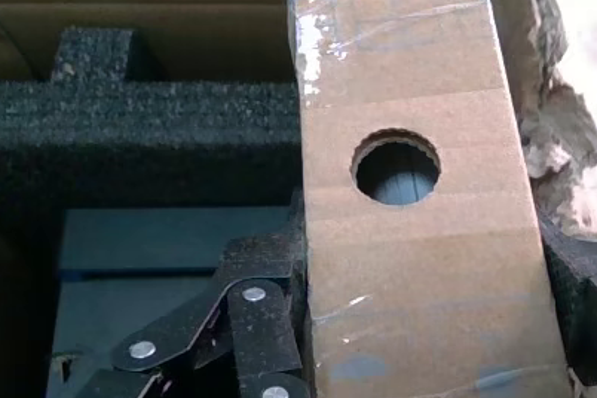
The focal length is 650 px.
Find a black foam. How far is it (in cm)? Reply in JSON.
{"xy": [103, 137], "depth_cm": 34.1}
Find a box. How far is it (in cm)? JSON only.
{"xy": [444, 397], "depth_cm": 12.5}
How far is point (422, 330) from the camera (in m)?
0.129
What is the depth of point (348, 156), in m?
0.142
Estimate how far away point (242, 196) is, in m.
0.396
